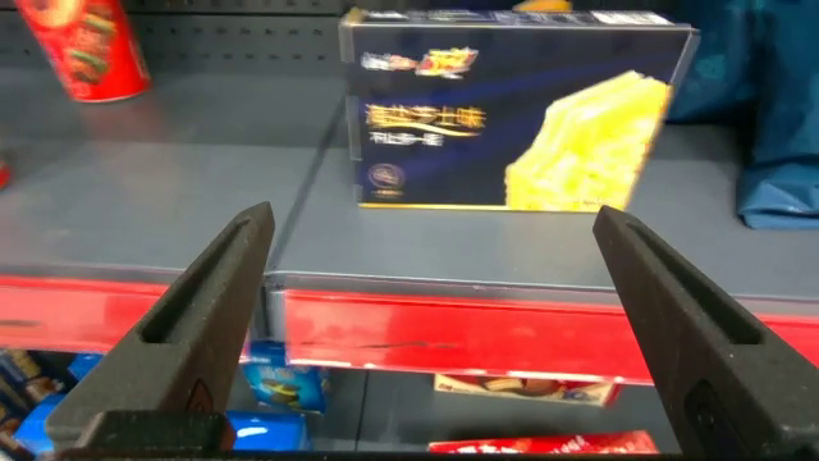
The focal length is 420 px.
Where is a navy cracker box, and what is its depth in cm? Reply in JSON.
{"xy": [507, 101], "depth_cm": 21.8}
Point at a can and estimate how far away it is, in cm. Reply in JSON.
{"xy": [81, 27], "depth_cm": 34.5}
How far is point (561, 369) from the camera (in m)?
0.215
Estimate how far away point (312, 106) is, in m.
0.385
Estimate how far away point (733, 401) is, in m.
0.070
